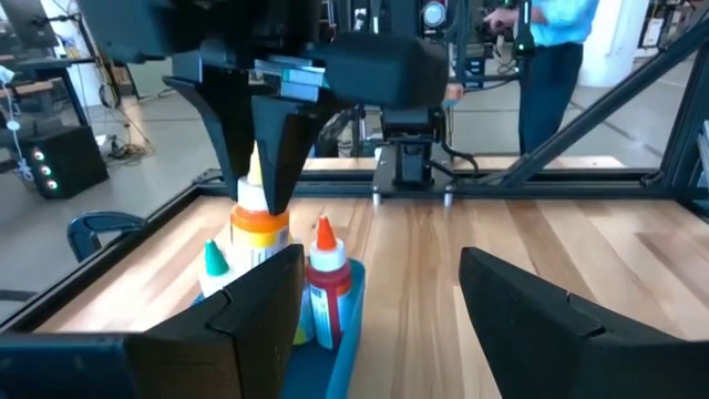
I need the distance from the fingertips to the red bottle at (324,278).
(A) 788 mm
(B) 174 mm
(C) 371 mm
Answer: B
